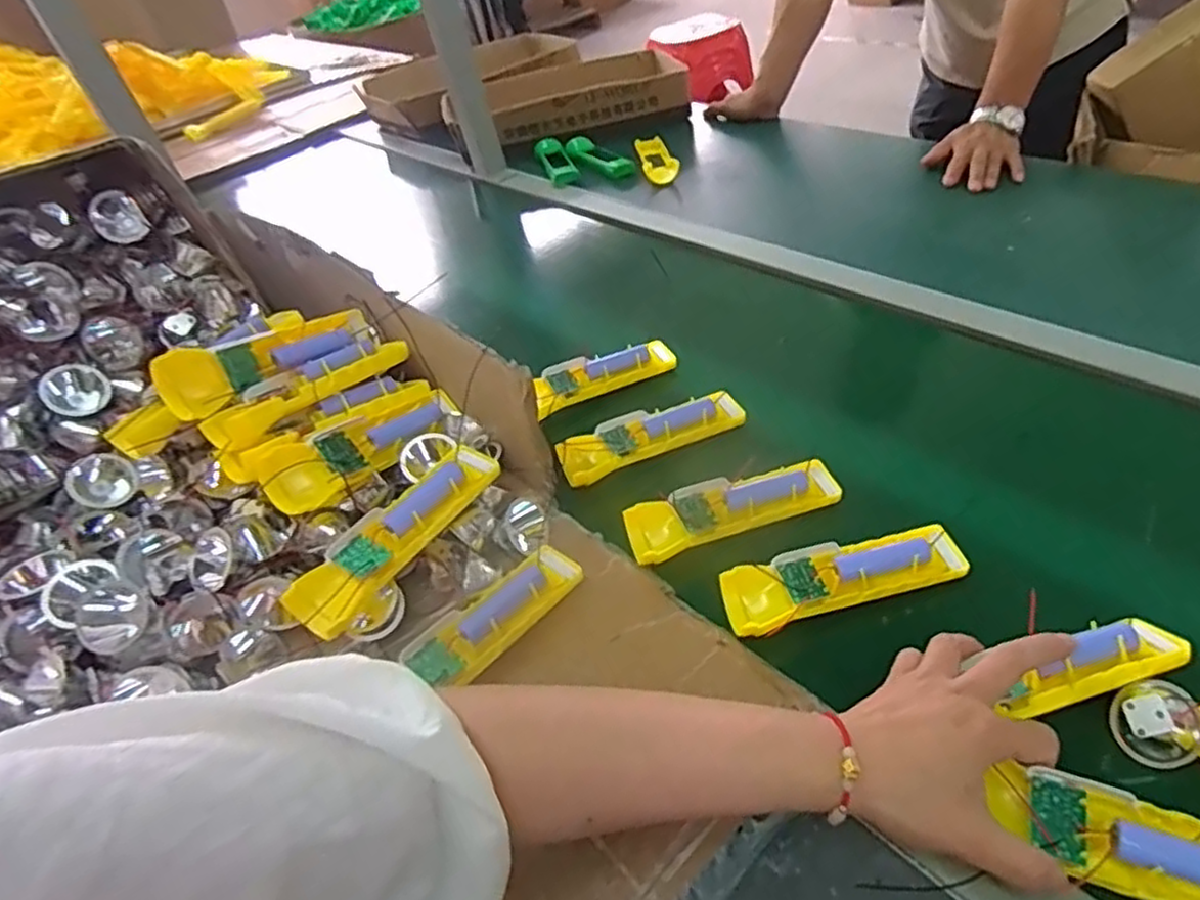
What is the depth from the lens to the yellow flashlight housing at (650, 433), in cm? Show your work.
Edges: (562, 469), (737, 401)
True span parallel to the image plane: about 16.3 cm
Span in the image = sqrt((737 - 562)^2 + (469 - 401)^2) = 188 px
Focal length: about 720 px
Distance = focal length * true span / span in the image = 720 * 16.3 / 188 = 62.4 cm
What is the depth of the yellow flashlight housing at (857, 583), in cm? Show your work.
Edges: (724, 611), (959, 547)
True span parallel to the image plane: about 16.6 cm
Span in the image = sqrt((959 - 724)^2 + (611 - 547)^2) = 244 px
Distance = focal length * true span / span in the image = 720 * 16.6 / 244 = 49.0 cm
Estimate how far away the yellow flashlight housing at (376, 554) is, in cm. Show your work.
Edges: (474, 449), (301, 624)
True span parallel to the image plane: about 16.7 cm
Span in the image = sqrt((474 - 301)^2 + (624 - 449)^2) = 246 px
Distance = focal length * true span / span in the image = 720 * 16.7 / 246 = 48.9 cm
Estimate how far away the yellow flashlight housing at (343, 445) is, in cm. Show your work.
Edges: (260, 486), (455, 409)
True span parallel to the image plane: about 15.8 cm
Span in the image = sqrt((455 - 260)^2 + (486 - 409)^2) = 210 px
Distance = focal length * true span / span in the image = 720 * 15.8 / 210 = 54.2 cm
